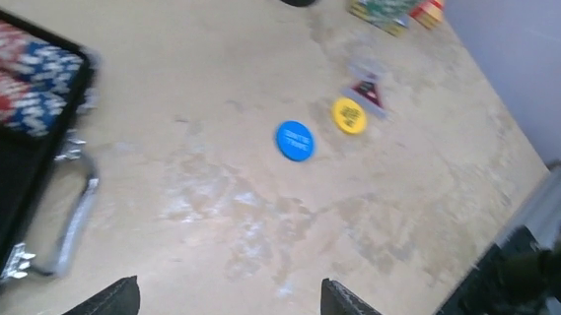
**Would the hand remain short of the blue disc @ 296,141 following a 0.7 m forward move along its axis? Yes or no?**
No.

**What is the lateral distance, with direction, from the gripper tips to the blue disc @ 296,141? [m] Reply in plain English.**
It comes to 0.060 m right.

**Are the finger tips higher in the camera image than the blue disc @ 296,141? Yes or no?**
No.

